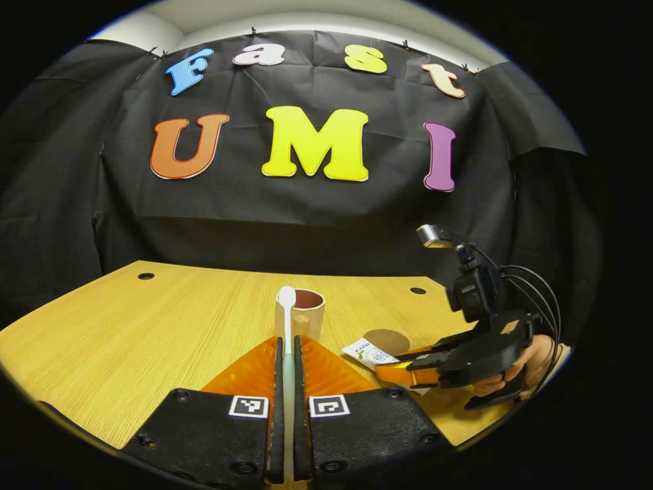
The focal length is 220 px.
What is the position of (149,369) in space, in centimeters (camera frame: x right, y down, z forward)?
(-21.8, 18.6, 16.3)

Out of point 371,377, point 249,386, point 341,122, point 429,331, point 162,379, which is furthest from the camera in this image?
point 341,122

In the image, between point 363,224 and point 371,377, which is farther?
point 363,224

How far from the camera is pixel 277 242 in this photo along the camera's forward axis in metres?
0.637

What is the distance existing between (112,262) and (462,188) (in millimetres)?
1348

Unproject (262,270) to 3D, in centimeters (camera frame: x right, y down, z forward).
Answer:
(-20.0, 9.1, 65.4)

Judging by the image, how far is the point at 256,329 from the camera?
0.335m

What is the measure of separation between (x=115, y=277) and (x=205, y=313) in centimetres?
35.5

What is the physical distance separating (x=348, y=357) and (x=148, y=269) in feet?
2.029

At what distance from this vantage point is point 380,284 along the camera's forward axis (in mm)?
638

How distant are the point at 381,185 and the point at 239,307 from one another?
0.563 meters

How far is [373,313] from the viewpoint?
0.444m

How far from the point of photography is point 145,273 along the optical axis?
0.464m

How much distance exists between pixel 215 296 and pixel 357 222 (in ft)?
1.510

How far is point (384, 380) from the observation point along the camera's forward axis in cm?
21.7

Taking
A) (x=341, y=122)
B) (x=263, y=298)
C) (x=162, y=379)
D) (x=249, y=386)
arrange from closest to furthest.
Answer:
(x=249, y=386)
(x=162, y=379)
(x=263, y=298)
(x=341, y=122)

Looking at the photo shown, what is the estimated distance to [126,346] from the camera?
0.183 meters

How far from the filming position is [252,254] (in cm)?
63.5

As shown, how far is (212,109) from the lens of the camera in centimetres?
53.3

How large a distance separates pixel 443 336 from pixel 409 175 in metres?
0.544

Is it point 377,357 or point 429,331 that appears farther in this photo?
point 429,331

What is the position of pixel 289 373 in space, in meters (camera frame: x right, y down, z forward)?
(-0.016, 0.077, 0.095)

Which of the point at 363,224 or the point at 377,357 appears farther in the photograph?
the point at 363,224
